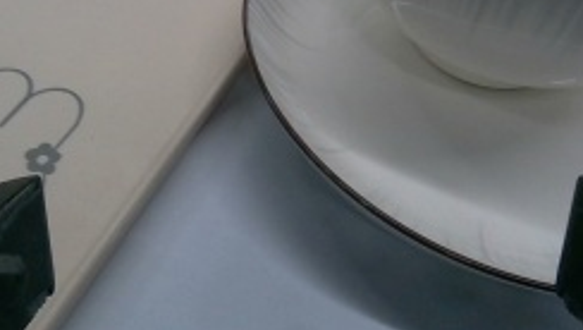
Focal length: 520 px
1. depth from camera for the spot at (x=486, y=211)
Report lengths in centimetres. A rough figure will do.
~16 centimetres
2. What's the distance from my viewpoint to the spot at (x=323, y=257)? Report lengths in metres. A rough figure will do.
~0.16 metres
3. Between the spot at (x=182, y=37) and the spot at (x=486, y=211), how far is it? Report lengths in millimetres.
~124 millimetres
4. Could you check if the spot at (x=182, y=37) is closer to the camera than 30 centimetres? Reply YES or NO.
YES
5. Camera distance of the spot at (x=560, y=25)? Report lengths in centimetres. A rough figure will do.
~13 centimetres
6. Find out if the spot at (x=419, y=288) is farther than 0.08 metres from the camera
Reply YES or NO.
YES
